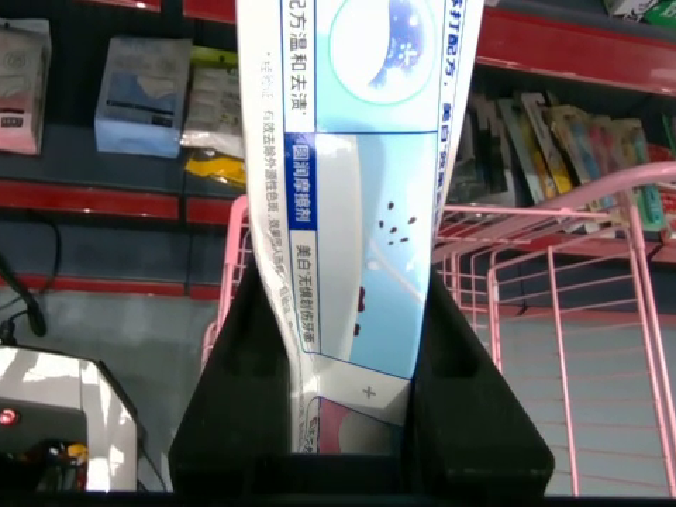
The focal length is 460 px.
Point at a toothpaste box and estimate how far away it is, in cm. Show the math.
Pixel: (138, 119)
Edges: (100, 91), (183, 99)
Span in pixels = sqrt((183 - 100)**2 + (99 - 91)**2) = 83 px
Physical span ~ 11.0 cm
Depth = focal length * physical span / span in pixels = 460 * 11.0 / 83 = 61.0 cm
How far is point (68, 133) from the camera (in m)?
0.64
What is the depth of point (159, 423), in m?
1.06
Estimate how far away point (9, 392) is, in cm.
85.2
